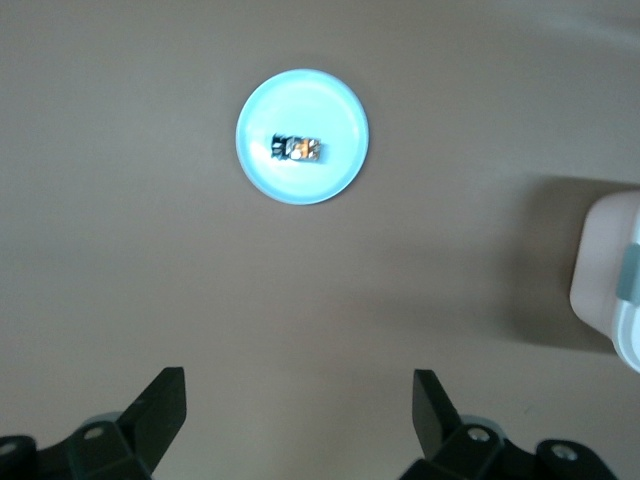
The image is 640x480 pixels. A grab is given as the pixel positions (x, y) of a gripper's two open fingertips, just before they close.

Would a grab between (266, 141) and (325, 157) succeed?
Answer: Yes

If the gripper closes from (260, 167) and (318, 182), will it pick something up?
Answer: No

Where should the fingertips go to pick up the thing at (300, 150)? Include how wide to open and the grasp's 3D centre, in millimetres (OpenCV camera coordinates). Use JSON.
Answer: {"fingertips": [[292, 168], [300, 132]], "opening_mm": 53, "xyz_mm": [-38, -135, 559]}

